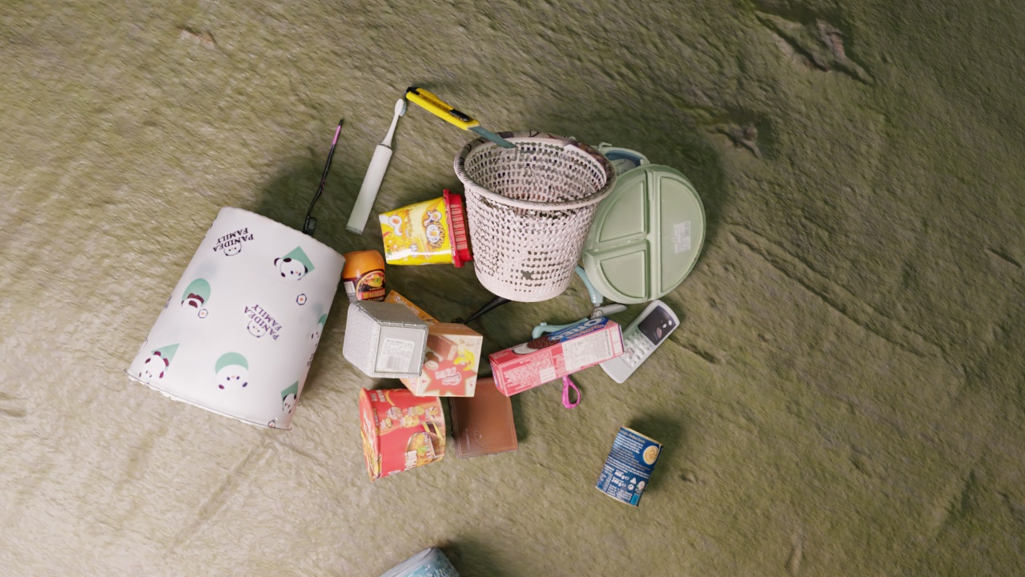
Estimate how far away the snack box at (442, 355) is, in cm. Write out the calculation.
Edges: (400, 379), (476, 379)
Physical span ≈ 11.3 cm
Span in pixels = 476 − 400 = 76 px
Focal length ≈ 730 px
Depth = focal length × physical span ÷ span in pixels = 730 × 11.3 ÷ 76 = 108.5 cm
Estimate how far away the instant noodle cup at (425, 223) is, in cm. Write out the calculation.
Edges: (381, 228), (466, 228)
Physical span ≈ 12.9 cm
Span in pixels = 466 − 381 = 85 px
Depth = focal length × physical span ÷ span in pixels = 730 × 12.9 ÷ 85 = 110.8 cm
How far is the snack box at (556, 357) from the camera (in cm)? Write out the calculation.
Edges: (492, 377), (621, 332)
Physical span ≈ 21.2 cm
Span in pixels = √((621 − 492)² + (377 − 332)²) = 137 px
Depth = focal length × physical span ÷ span in pixels = 730 × 21.2 ÷ 137 = 113.0 cm
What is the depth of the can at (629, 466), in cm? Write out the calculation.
Edges: (642, 434), (615, 499)
Physical span ≈ 11.3 cm
Span in pixels = √((642 − 615)² + (499 − 434)²) = 70 px
Depth = focal length × physical span ÷ span in pixels = 730 × 11.3 ÷ 70 = 117.8 cm
